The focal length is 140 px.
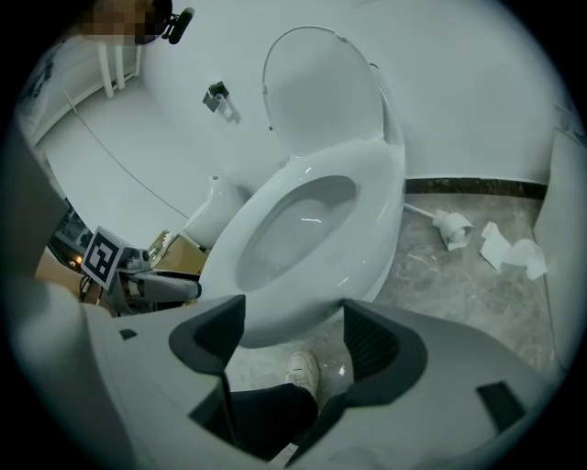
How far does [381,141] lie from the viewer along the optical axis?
0.247m

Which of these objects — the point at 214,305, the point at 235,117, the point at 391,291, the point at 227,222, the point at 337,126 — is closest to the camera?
the point at 214,305

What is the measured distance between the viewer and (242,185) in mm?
1405

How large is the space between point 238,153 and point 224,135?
20.1 centimetres

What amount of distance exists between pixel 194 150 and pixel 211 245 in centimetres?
119.9

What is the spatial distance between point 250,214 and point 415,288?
56.2cm

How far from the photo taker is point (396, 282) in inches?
15.72

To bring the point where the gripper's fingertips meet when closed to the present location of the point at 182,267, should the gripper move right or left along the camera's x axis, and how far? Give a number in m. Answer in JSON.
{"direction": "left", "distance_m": 0.550}

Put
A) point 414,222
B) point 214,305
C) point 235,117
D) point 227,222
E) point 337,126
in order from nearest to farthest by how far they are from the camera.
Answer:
point 214,305, point 337,126, point 414,222, point 235,117, point 227,222

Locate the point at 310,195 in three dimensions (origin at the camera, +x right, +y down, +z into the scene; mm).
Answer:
(46, -103, 388)

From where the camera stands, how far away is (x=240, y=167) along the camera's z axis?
1.192 metres

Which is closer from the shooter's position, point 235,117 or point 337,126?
point 337,126

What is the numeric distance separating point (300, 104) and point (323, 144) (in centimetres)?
14.4

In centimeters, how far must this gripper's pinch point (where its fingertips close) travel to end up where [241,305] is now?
4.0

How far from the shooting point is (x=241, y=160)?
1.103 m

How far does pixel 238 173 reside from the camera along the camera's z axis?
49.92 inches

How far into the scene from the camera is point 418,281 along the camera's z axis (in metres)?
0.360

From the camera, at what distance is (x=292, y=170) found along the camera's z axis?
39.0 cm

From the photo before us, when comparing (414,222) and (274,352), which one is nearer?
(274,352)

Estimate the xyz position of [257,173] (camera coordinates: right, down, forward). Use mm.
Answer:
(-327, -517, 1140)

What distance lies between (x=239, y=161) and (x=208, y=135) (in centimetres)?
43.2

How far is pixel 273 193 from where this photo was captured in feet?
1.194

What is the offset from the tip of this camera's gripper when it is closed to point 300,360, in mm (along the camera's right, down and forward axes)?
(25, 340, 226)

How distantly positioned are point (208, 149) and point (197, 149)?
0.253m

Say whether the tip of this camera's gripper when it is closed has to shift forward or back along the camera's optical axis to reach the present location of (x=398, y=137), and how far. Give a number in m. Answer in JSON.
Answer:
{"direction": "forward", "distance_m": 0.141}

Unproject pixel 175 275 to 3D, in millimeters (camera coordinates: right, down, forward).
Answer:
(-207, 77, 191)
